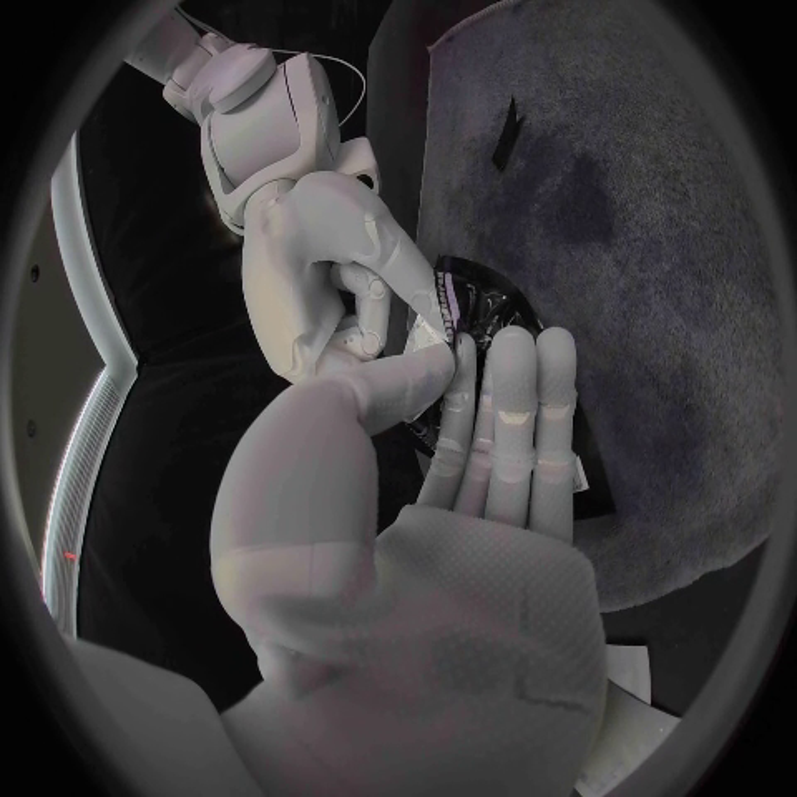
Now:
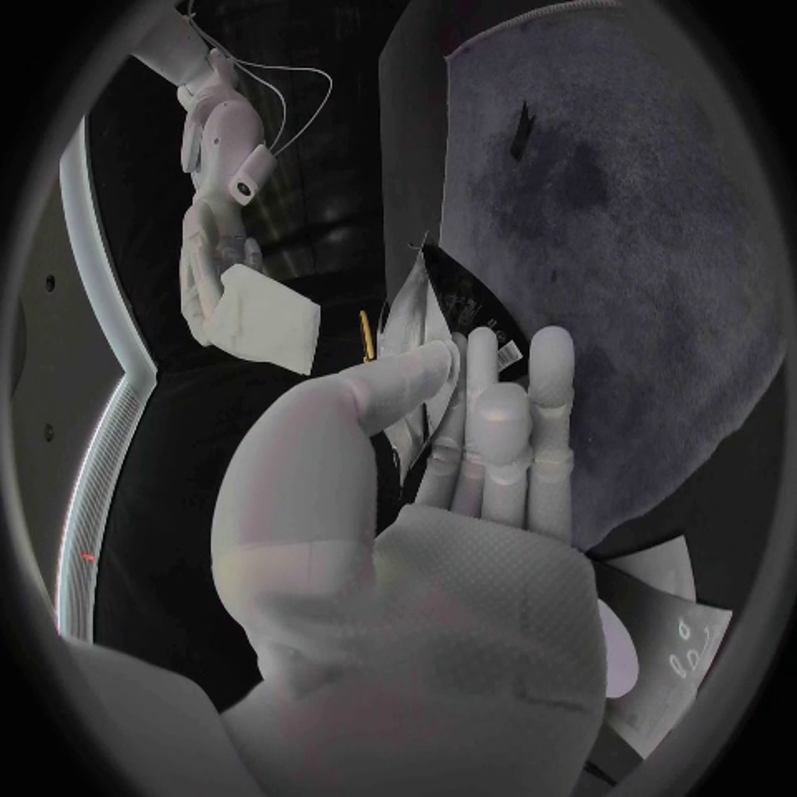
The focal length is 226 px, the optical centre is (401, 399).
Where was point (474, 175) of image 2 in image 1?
[451, 184]
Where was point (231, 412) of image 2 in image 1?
[212, 409]
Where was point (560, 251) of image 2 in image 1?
[544, 294]
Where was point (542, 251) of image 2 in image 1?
[522, 289]
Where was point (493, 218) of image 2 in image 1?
[470, 238]
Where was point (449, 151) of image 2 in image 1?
[427, 155]
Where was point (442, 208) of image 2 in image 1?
[419, 218]
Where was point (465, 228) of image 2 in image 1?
[440, 245]
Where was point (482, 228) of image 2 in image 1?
[457, 248]
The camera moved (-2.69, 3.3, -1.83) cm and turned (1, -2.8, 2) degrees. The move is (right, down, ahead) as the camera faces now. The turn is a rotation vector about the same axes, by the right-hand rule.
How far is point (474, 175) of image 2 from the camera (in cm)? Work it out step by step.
Match in image 1: (451, 184)
Lens distortion: too large to triangulate
Depth by eye ≈ 17.2 cm
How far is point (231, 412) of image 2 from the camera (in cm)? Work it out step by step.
Match in image 1: (212, 409)
Lens distortion: too large to triangulate
Depth by eye ≈ 87.1 cm
